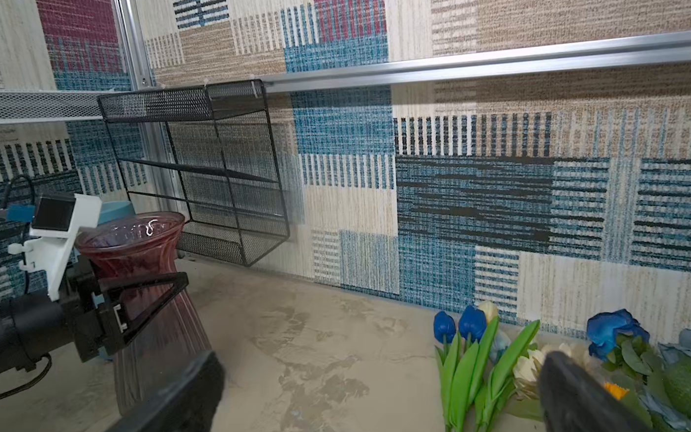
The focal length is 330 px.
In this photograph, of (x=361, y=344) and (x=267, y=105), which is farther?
(x=267, y=105)

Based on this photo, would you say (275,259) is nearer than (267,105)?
No

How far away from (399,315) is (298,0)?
545 mm

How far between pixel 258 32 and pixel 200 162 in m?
0.328

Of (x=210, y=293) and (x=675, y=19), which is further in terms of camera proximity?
(x=210, y=293)

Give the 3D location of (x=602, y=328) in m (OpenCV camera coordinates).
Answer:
(0.333, 0.136, 0.409)

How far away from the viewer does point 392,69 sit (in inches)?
18.91

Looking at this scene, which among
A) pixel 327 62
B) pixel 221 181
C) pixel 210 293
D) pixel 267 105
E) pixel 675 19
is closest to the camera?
pixel 675 19

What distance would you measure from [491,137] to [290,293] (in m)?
0.466

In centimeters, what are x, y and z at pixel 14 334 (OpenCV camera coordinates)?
(-28.5, 9.4, 33.1)

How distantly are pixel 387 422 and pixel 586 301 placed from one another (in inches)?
13.54

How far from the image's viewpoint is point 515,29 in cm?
41.9

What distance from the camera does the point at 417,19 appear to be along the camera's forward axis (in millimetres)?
481

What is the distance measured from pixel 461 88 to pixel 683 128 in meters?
0.283

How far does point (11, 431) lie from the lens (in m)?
0.471

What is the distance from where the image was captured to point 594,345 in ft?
1.368

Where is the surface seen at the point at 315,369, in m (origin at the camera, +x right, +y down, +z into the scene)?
(-0.039, 0.199, 0.493)

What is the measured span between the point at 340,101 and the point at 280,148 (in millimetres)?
176

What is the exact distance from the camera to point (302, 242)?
0.748m

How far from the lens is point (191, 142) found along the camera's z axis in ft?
2.663

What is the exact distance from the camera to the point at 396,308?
1.974 ft

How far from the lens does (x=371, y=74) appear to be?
0.501 metres

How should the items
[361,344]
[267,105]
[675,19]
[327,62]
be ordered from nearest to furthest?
1. [675,19]
2. [361,344]
3. [327,62]
4. [267,105]
